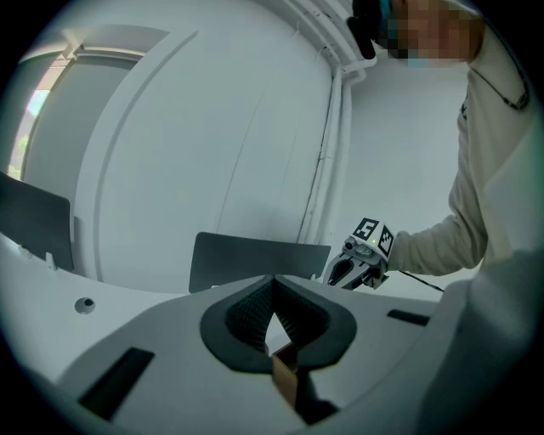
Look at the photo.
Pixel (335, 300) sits 0.057m from the camera.
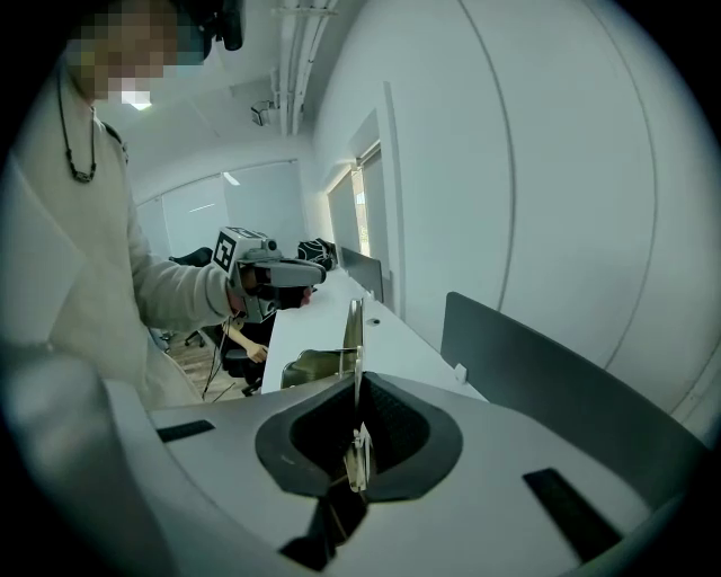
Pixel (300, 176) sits 2.346m from the camera.
